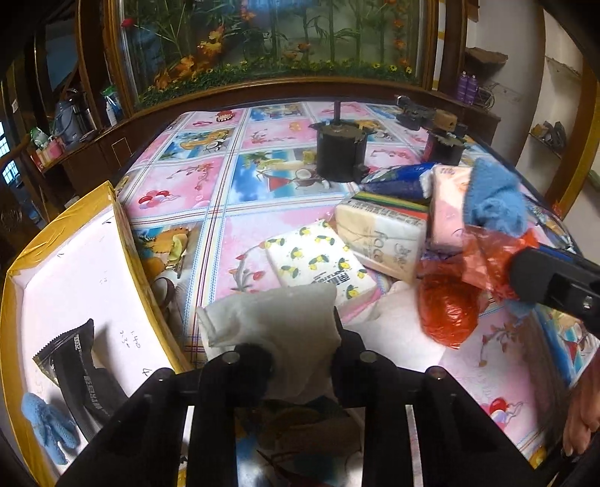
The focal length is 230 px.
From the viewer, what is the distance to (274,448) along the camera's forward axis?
9.9 centimetres

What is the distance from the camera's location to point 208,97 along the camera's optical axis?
3.139 feet

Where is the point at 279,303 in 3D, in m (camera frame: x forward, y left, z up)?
(0.093, 0.008, -0.021)

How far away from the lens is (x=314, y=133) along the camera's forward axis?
14.42 inches

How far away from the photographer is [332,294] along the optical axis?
10.6 cm

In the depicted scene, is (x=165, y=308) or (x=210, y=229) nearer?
(x=165, y=308)

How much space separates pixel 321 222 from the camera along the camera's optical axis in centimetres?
18.3

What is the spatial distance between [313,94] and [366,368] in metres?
1.31

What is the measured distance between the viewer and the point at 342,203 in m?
0.16

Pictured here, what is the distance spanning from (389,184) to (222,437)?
223 millimetres

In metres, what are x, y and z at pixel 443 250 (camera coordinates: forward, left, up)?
(0.144, -0.104, 0.002)

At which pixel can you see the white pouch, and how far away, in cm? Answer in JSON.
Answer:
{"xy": [274, 318], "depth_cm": 8.9}

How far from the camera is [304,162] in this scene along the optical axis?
11.65 inches

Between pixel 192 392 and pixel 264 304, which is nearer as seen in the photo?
pixel 192 392

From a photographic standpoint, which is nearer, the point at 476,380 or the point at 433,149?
the point at 476,380

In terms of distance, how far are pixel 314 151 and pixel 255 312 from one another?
0.949ft

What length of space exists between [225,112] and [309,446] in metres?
0.66

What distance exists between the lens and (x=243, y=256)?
195 mm
